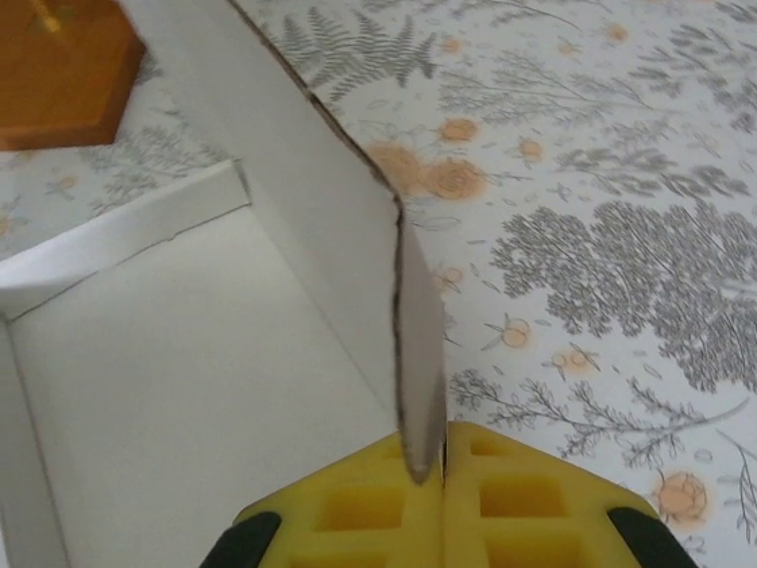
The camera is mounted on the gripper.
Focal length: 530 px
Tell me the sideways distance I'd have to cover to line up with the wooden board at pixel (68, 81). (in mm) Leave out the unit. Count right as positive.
-226
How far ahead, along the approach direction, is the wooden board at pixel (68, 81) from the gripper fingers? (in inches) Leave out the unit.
10.5
